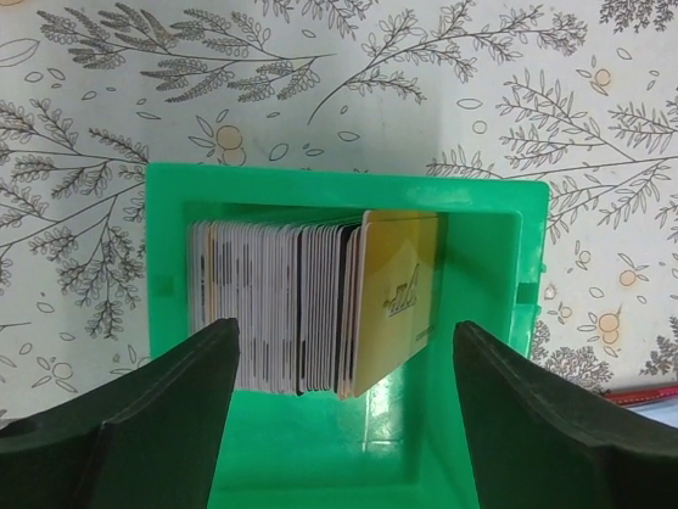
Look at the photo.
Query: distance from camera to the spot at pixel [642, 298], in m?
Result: approx. 0.258 m
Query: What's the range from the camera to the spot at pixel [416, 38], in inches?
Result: approx. 8.8 in
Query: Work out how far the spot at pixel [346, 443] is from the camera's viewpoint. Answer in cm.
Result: approx. 25.3 cm
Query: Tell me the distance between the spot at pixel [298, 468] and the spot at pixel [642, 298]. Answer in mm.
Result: approx. 190 mm
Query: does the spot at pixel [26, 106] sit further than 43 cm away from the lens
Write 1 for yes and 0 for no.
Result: 0
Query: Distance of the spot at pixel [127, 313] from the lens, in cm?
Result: approx. 23.2 cm
